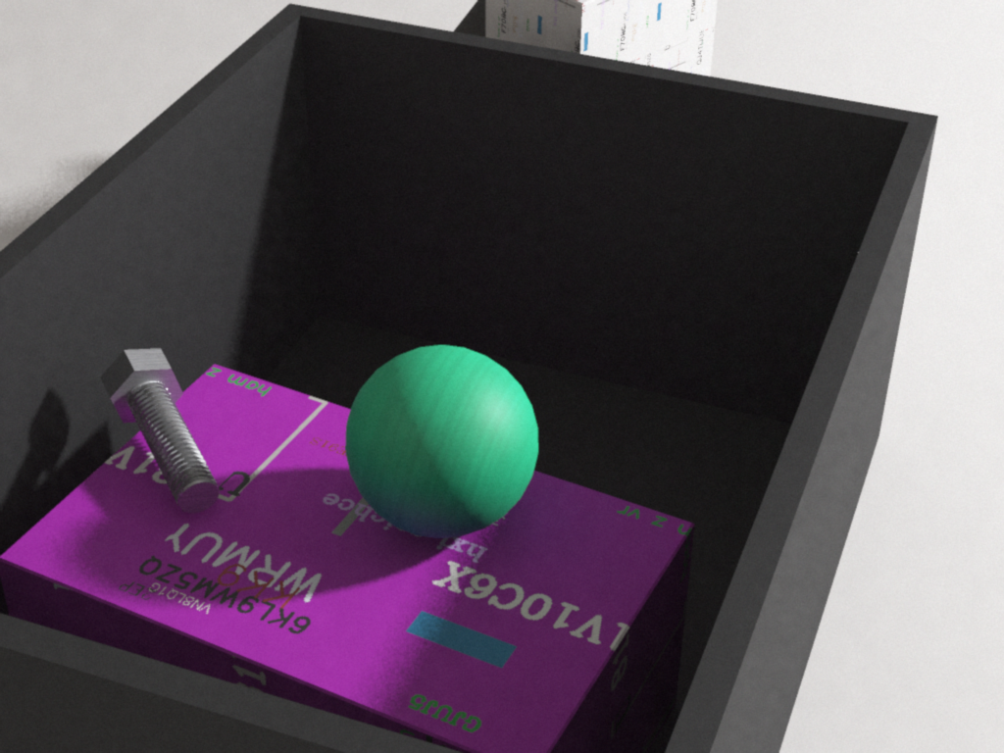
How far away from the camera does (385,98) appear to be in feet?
2.553

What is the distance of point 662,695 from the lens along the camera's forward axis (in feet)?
2.062

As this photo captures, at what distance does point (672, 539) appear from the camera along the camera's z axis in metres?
0.590

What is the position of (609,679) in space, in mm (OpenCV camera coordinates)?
(35, 100, 552)

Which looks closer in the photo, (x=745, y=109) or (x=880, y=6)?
(x=745, y=109)

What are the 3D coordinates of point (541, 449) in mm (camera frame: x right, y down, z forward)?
(19, 34, 782)

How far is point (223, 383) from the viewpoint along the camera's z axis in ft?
2.169

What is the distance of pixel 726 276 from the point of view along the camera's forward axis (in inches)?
30.17

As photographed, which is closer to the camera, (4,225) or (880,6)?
(4,225)

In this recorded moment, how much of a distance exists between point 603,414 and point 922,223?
0.872ft

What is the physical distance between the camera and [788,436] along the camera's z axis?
0.523 m

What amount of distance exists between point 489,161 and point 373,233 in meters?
0.081

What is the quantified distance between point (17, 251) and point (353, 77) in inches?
8.82

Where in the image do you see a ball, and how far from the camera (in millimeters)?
[441, 441], 547 millimeters

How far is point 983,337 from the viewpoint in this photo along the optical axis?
864 mm

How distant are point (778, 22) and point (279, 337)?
1.684 feet

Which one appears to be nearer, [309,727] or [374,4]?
[309,727]

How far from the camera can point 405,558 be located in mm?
581
